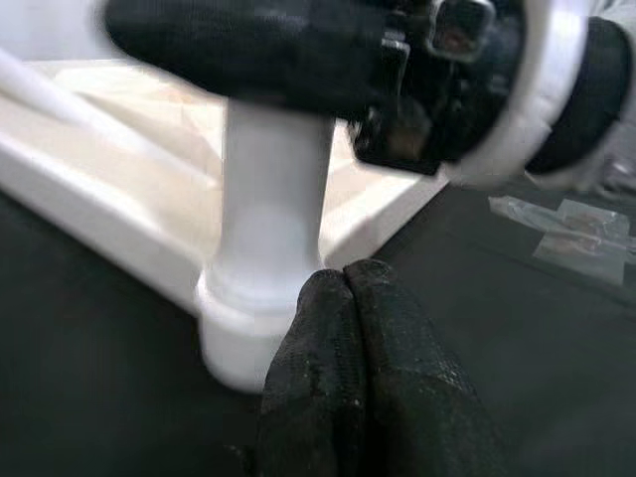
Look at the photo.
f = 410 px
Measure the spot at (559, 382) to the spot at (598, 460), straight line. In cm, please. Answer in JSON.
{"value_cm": 4.0}
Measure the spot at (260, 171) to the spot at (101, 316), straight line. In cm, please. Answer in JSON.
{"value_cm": 12.7}
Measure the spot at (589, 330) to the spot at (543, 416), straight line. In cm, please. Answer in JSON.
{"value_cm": 8.9}
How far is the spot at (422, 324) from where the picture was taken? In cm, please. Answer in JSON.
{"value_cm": 6.9}
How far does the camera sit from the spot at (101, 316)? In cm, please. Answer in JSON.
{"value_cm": 19.2}
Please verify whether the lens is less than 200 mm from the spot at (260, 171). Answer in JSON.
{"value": true}
